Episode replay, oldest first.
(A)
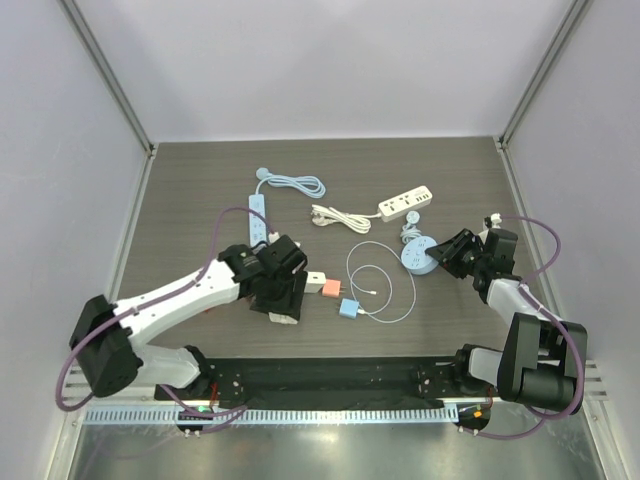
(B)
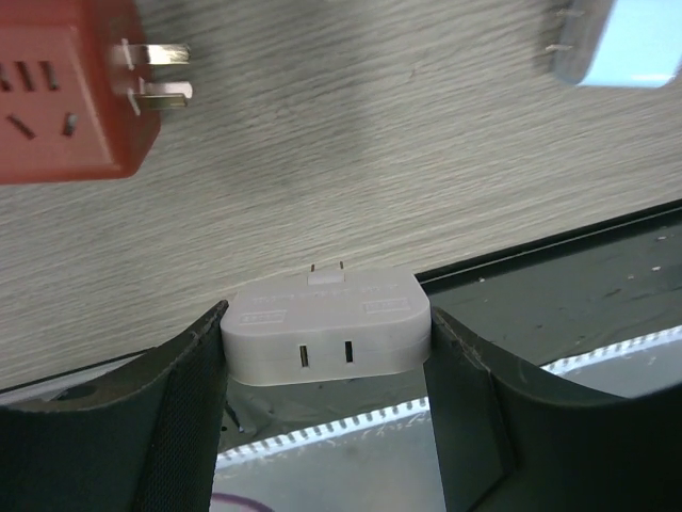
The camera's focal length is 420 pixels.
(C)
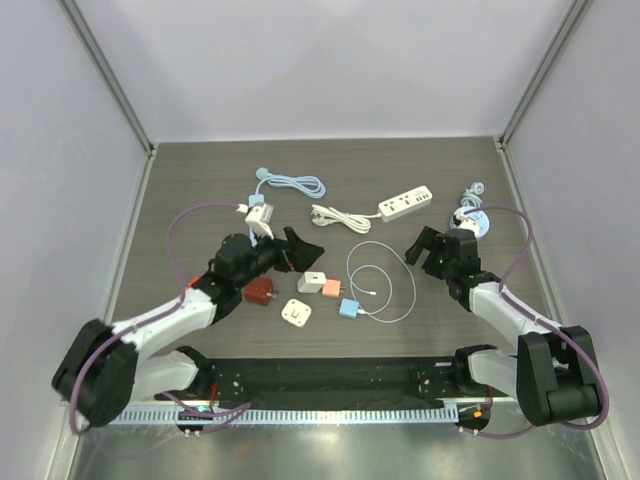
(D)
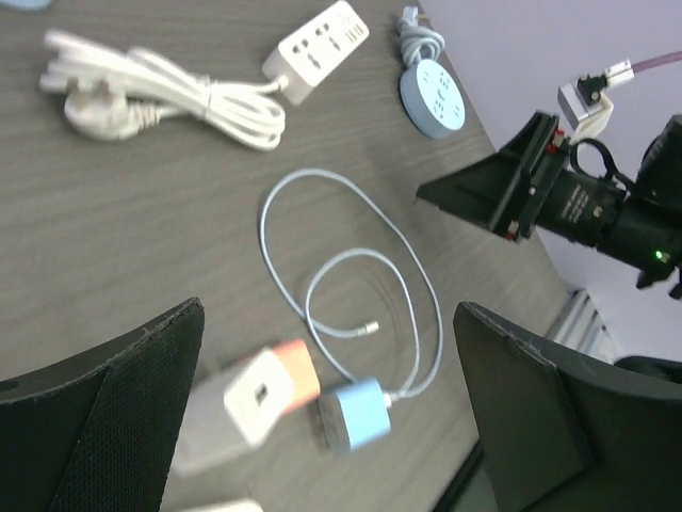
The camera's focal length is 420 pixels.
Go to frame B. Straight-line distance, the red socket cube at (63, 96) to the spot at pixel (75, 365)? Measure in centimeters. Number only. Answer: 20.0
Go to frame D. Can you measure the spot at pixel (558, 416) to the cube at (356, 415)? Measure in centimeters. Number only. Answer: 23.4
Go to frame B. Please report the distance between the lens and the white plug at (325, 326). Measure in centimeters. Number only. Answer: 11.6
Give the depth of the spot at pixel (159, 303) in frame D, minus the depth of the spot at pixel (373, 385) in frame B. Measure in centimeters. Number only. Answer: -5.0
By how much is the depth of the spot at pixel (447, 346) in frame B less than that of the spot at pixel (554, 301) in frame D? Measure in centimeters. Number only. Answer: 51.9
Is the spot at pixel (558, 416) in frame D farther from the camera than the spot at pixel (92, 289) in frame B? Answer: No
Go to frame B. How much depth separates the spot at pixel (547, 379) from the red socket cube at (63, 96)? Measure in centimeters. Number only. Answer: 4.2
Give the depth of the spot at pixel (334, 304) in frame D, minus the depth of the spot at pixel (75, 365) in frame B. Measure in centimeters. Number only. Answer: 9.5
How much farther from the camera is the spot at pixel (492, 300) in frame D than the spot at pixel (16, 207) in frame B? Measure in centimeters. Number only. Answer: 32.3
